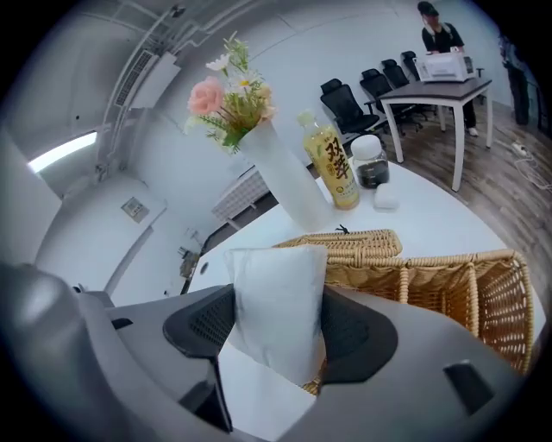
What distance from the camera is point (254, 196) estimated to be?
1506mm

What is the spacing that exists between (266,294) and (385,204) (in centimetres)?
24.6

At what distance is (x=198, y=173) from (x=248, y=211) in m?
1.275

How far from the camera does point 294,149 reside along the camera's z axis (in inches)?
81.50

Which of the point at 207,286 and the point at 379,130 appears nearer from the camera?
the point at 207,286

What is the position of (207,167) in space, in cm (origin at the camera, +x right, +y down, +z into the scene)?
(-128.9, -102.7, 215.6)

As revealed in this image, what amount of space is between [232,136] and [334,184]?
0.185m

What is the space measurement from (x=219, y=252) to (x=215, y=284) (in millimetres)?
157

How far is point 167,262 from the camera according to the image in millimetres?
2113

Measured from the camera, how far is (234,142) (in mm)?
168

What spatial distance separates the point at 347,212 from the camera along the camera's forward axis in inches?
9.92

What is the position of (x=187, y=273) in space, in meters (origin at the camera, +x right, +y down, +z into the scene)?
(-1.797, 1.031, 2.235)

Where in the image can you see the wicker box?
[448,286]

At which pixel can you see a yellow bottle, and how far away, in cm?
(330, 168), 19.8 cm

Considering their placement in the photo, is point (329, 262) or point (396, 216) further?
point (396, 216)

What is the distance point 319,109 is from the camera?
5.358 ft

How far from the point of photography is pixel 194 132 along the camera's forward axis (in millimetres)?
1760

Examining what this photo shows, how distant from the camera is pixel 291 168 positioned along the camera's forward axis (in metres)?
0.201

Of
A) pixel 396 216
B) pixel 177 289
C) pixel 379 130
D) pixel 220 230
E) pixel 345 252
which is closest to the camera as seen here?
pixel 345 252

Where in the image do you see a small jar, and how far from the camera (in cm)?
(372,170), 21.2 cm
